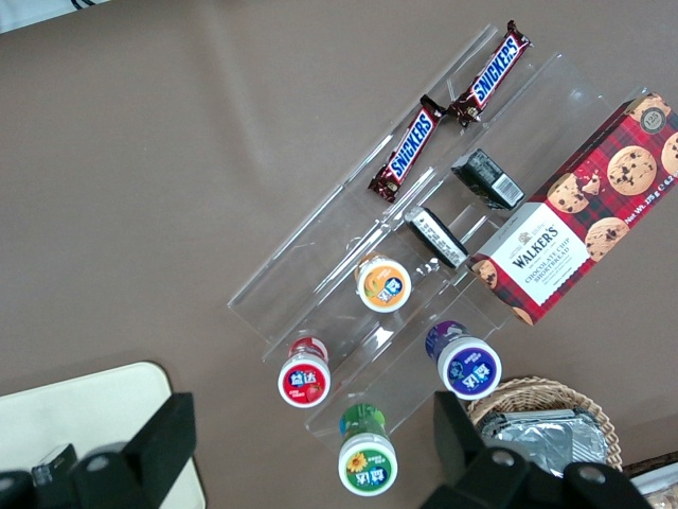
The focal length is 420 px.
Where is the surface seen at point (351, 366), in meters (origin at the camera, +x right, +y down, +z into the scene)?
(0.008, 0.160, 0.585)

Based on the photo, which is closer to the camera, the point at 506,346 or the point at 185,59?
the point at 185,59

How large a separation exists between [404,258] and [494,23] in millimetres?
329

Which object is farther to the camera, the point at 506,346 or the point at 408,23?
the point at 506,346

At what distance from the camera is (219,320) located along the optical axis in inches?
22.95

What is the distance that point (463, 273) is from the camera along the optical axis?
473 mm

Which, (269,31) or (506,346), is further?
(506,346)

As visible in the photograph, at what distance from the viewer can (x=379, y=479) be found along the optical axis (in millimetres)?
410

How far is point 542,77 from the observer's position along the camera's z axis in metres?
0.558

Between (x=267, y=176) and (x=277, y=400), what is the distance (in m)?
0.314

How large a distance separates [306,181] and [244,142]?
0.321ft

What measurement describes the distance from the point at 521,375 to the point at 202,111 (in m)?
0.571

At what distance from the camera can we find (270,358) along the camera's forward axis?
1.911 feet

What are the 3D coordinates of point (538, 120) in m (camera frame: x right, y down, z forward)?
(0.257, -0.175, 0.563)

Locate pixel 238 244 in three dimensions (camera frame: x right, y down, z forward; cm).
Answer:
(-14.6, -0.9, 57.4)

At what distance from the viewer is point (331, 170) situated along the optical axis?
1.863 feet

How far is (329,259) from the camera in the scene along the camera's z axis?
57.8 centimetres

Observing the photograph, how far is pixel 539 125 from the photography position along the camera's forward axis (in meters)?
0.565

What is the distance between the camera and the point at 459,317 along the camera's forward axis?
57.3 centimetres

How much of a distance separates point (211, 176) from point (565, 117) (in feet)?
1.569

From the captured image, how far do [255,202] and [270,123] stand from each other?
0.349 feet
